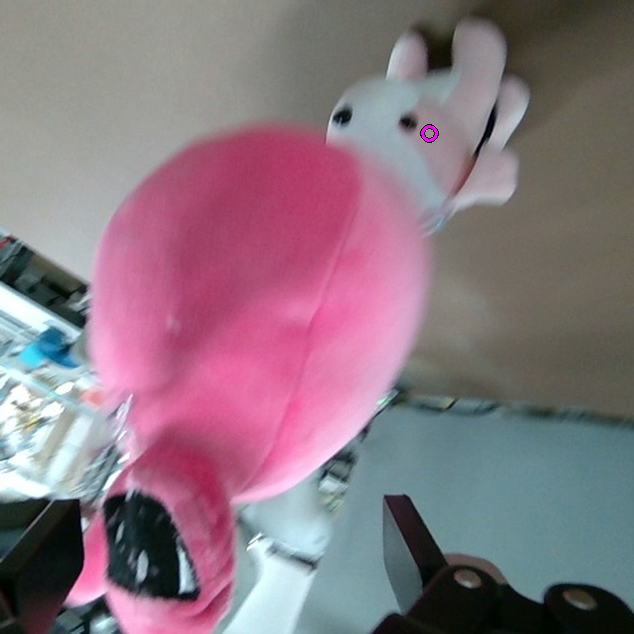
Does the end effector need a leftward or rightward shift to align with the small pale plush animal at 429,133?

From the hand's current position, the small pale plush animal at 429,133 is to the right.

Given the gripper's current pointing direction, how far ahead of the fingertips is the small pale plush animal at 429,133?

The approach depth from the fingertips to the small pale plush animal at 429,133 is about 17.4 cm.

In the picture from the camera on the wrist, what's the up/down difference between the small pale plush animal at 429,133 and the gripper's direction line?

In the wrist view, the vertical jog that puts the tool tip in line with the small pale plush animal at 429,133 is 15.7 cm up.

